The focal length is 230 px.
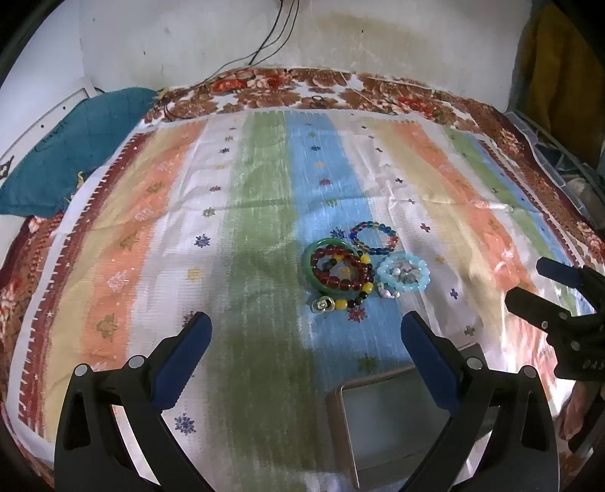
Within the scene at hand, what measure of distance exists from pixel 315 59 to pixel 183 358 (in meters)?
0.98

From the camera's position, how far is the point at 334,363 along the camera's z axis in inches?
8.47

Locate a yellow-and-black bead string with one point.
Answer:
(340, 303)

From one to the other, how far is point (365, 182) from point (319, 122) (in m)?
0.26

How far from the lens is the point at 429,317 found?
246 mm

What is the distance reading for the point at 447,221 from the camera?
34.2 cm

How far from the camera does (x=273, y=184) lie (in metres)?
0.38

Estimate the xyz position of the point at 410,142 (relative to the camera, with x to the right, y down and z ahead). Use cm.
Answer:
(27.2, -28.0, 51.9)

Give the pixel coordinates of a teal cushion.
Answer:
[67, 151]

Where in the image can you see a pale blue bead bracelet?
(404,273)

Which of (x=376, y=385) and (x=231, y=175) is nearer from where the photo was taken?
(x=376, y=385)

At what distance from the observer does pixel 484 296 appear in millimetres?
261

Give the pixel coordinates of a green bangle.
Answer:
[308, 263]

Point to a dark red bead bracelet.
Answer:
(342, 284)

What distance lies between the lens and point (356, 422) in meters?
0.17

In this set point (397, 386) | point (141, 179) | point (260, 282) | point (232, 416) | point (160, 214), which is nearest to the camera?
point (232, 416)

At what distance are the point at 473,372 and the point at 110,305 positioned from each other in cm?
36.2

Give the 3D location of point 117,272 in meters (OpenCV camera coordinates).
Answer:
(-0.273, 0.032, 0.251)

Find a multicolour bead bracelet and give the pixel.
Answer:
(374,237)

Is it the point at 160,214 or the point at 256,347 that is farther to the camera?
the point at 160,214

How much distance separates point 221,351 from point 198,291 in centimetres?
7.8

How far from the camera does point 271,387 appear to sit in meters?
0.19

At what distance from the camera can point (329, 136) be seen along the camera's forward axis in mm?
490
